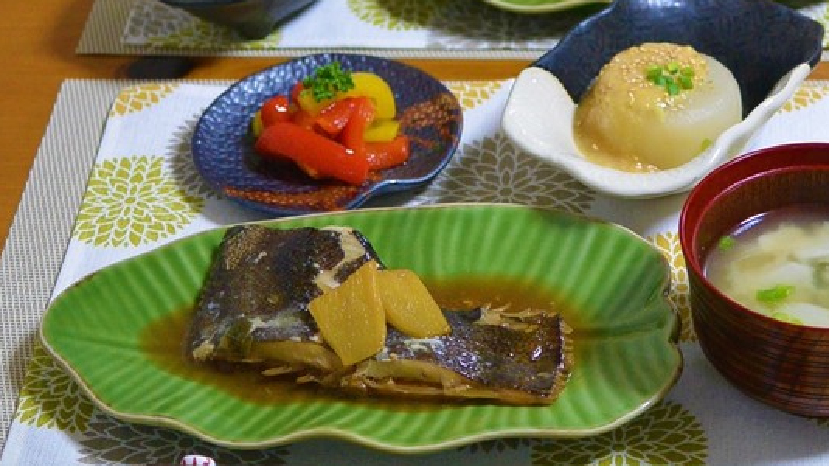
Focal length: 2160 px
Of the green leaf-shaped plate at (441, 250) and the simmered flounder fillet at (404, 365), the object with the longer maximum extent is the green leaf-shaped plate.
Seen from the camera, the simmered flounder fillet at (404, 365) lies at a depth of 79.6cm.
